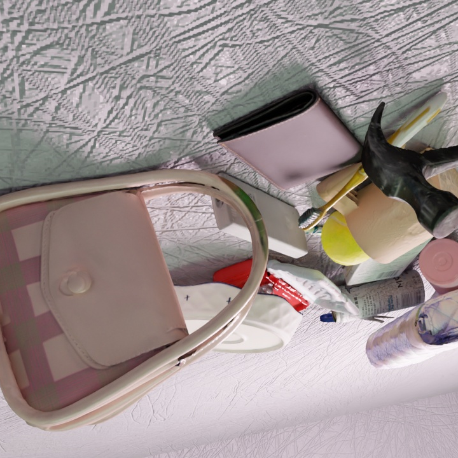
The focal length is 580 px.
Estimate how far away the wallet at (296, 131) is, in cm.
51.0
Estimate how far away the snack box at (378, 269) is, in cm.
79.6
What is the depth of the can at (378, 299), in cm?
91.9
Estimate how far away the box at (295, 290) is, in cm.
80.2
